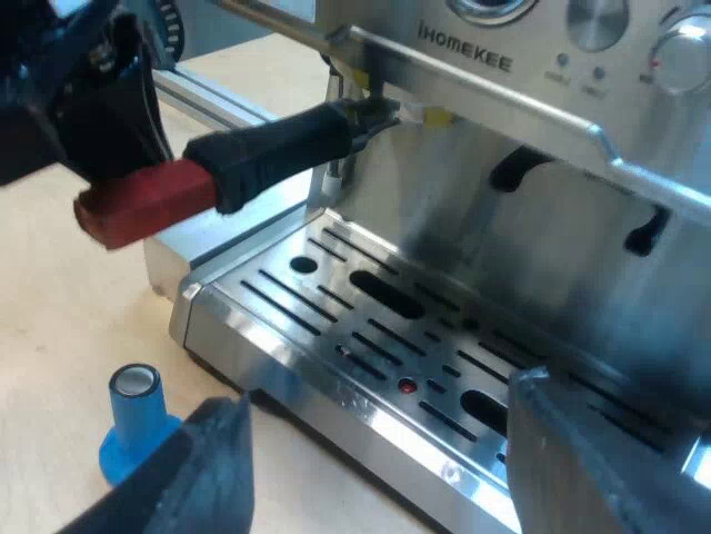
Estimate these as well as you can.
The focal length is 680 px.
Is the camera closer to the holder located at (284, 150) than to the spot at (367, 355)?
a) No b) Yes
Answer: b) Yes
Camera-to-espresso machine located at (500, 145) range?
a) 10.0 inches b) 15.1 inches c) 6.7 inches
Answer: b) 15.1 inches
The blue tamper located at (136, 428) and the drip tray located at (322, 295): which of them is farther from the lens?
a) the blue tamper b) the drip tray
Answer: b) the drip tray
